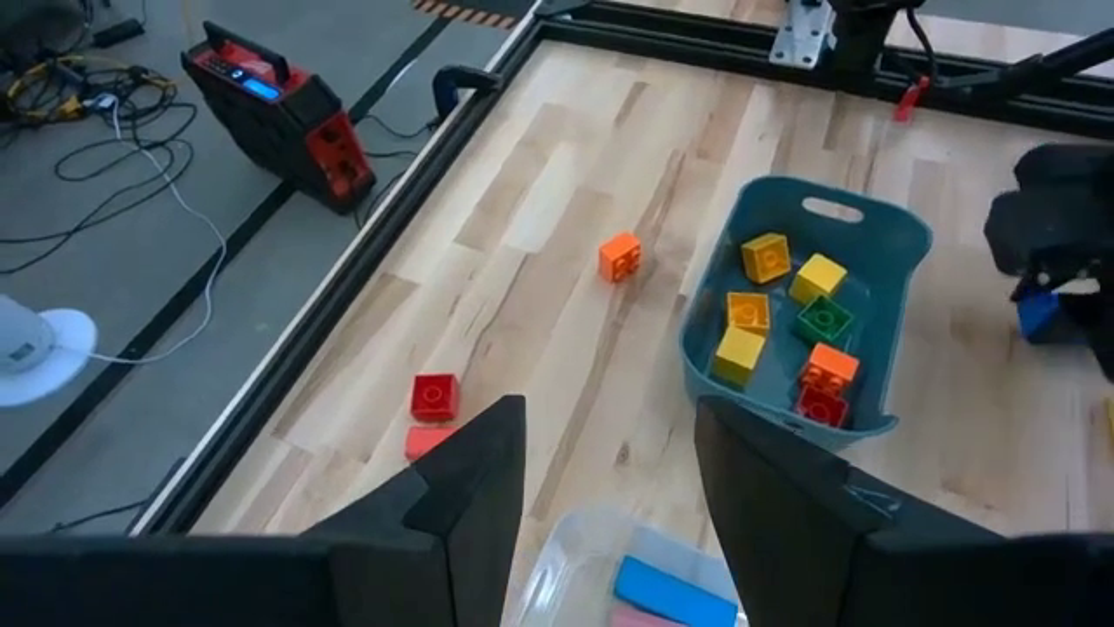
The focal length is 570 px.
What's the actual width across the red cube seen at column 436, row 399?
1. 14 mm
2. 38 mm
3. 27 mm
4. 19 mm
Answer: 2
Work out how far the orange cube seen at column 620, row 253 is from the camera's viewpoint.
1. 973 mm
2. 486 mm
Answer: 2
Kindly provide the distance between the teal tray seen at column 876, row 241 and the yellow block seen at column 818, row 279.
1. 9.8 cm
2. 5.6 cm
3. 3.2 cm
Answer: 2
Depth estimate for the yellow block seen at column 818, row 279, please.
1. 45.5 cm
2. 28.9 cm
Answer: 1
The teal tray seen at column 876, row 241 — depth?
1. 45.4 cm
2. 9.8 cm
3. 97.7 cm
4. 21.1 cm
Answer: 1
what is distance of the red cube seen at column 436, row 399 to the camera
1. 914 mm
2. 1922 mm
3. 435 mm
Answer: 3
